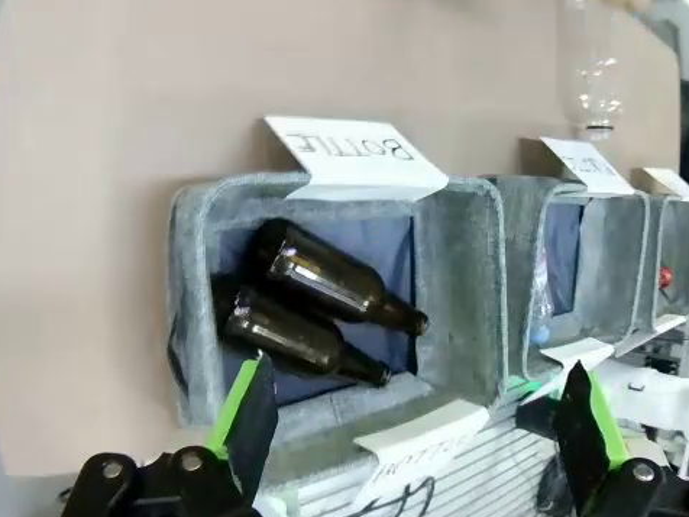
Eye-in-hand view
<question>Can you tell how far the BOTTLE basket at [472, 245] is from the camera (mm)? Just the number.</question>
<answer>479</answer>
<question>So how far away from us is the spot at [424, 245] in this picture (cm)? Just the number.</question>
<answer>50.7</answer>
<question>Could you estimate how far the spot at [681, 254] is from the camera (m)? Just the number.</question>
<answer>0.869</answer>
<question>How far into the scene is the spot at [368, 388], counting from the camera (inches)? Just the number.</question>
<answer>18.9</answer>
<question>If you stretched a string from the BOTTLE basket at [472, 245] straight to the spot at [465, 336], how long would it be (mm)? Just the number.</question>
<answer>88</answer>
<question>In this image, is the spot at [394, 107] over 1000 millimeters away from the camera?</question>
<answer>No</answer>
